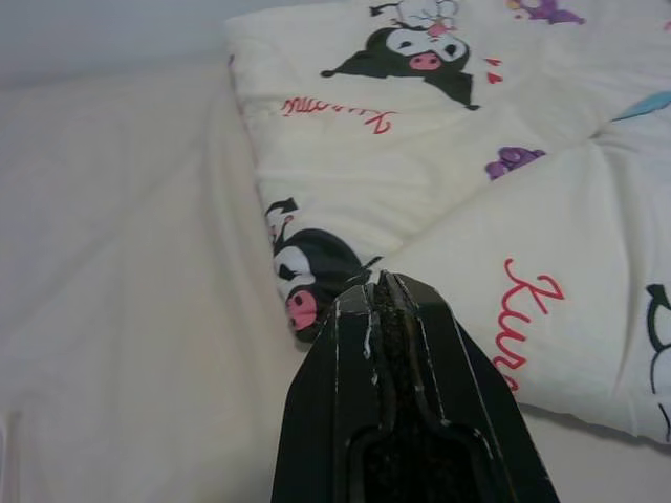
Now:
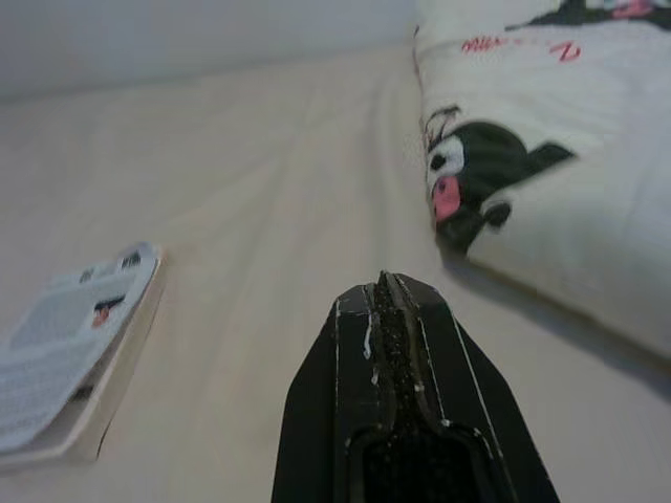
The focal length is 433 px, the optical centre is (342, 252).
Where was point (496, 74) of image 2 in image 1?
[322, 153]
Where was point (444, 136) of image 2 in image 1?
[286, 240]
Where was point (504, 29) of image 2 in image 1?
[320, 75]
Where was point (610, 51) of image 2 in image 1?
[413, 124]
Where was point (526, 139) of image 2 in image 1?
[358, 251]
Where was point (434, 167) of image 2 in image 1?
[284, 276]
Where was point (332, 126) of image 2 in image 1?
[166, 193]
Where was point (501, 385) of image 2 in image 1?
on the gripper
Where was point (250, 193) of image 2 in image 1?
[94, 302]
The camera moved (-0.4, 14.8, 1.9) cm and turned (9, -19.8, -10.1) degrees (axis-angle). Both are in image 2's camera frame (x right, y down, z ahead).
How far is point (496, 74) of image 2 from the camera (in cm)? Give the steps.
Same point in image 1: (322, 153)
Lens distortion: small
With the camera's turn undone = (322, 153) rotated by (-9, 19.8, 10.1) degrees = (486, 231)
Disparity in y = 231 - 74 = 157 px
Pixels from centre = 231 - 252 = -21 px
Depth = (focal length * move down - pixels from centre * move ahead) / disparity = (433 * 14.8 - (-21) * 1.9) / 157 = (6408.4 - (-39.9)) / 157 = 6448.3 / 157 = 41.1 cm
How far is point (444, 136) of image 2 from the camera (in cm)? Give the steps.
Same point in image 1: (286, 240)
Lens distortion: small
With the camera's turn undone = (286, 240) rotated by (-9, 19.8, 10.1) degrees = (434, 313)
Disparity in y = 313 - 136 = 177 px
Pixels from centre = 313 - 252 = 61 px
Depth = (focal length * move down - pixels from centre * move ahead) / disparity = (433 * 14.8 - 61 * 1.9) / 177 = (6408.4 - 115.9) / 177 = 6292.5 / 177 = 35.6 cm
